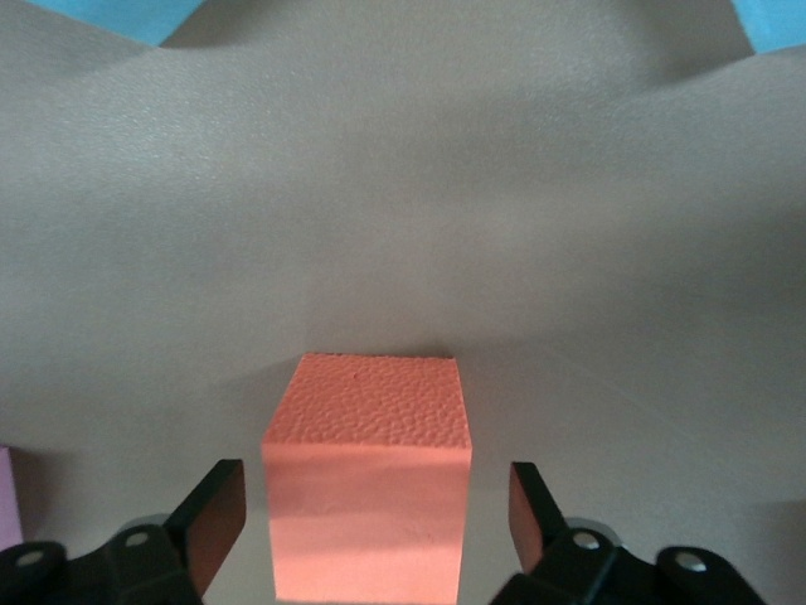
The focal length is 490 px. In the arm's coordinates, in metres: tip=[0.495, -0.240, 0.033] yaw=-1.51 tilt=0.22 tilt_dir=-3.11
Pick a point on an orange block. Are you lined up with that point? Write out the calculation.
Orange block: at (368, 484)
Going straight down, the gripper lands at: (376, 492)
Error right in the image ≈ 0.000 m
Error up in the image ≈ 0.019 m
Image right, in the arm's axes = (cos(yaw), sin(yaw)) = (cos(-1.51), sin(-1.51)) = (0.061, -0.998)
Image up, in the arm's axes = (-sin(yaw), cos(yaw)) = (0.998, 0.061)
Move = error right · image right + error up · image up = 0.000 · (0.061, -0.998) + 0.019 · (0.998, 0.061) = (0.019, 0.001) m
Goal = tip + move = (0.495, -0.240) + (0.019, 0.001) = (0.514, -0.239) m
Length of the move = √(0.019² + 0.001²) = 0.019 m
Lined up (within 0.02 m)? 0.019 < 0.02, so yes
